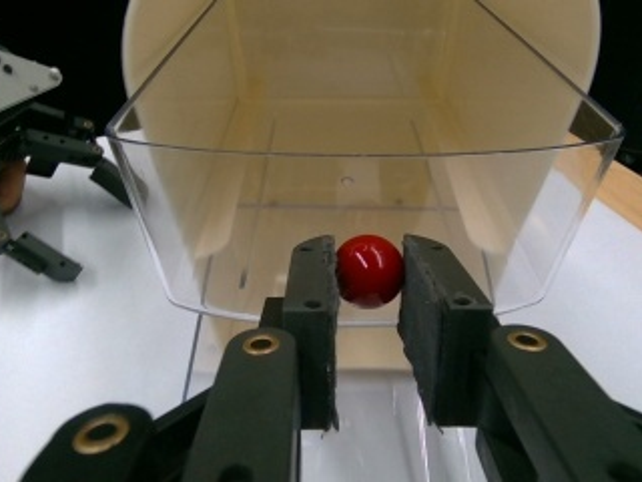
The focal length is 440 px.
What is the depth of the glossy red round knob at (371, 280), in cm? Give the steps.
Actual size: about 1.7 cm
Edges: (371, 235), (371, 308)
Size in the image = 308 - 235 = 73 px
Distance = focal length * actual size / size in the image = 440 * 1.7 / 73 = 10.2 cm
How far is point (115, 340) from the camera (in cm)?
26.0
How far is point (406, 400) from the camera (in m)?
0.234
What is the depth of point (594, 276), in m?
0.298
